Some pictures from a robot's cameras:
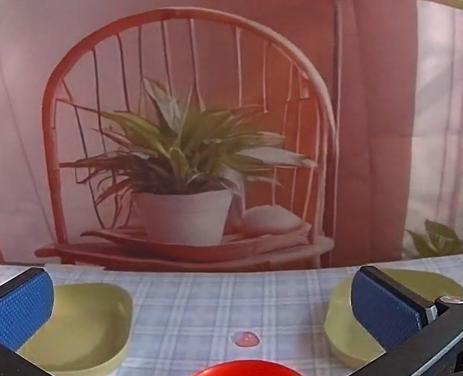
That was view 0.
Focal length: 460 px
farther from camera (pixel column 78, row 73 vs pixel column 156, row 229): Pixel column 156, row 229
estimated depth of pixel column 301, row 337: 469mm
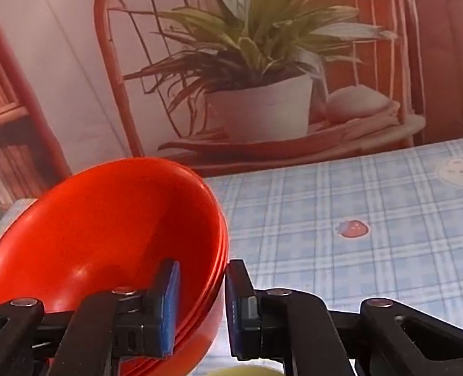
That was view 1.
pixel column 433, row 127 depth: 624mm
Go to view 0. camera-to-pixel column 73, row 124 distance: 622mm
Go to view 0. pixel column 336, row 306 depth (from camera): 470mm
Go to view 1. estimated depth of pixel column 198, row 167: 694mm
